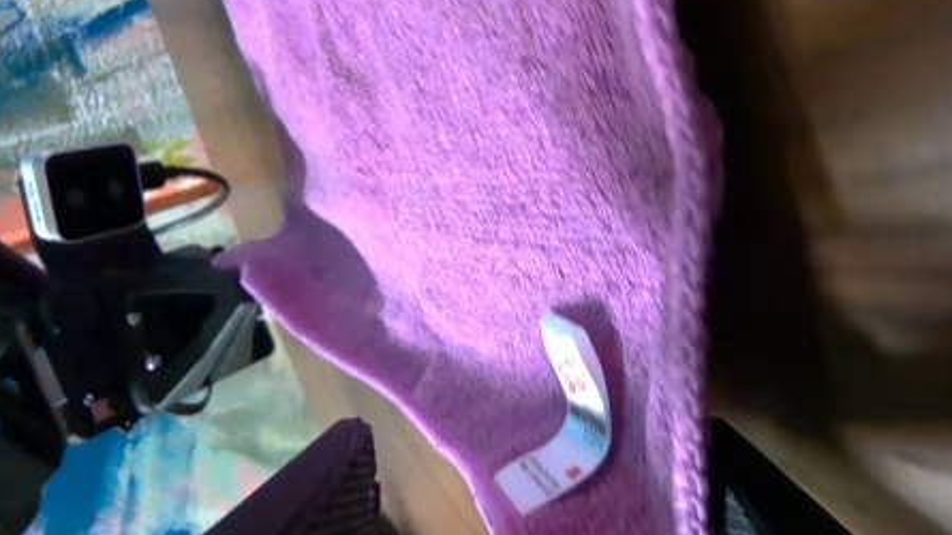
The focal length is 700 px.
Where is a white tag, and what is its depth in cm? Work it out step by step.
Position in the image: (555, 467)
Edge pixels: (538, 506), (588, 340)
Size in pixels = √((588 - 538)² + (506 - 340)²) = 173 px
Physical size ≈ 3.2 cm
Depth = focal length · physical size / size in pixels = 700 · 3.2 / 173 = 12.9 cm
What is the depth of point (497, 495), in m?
0.131
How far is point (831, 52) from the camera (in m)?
0.062
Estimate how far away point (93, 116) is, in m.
1.113
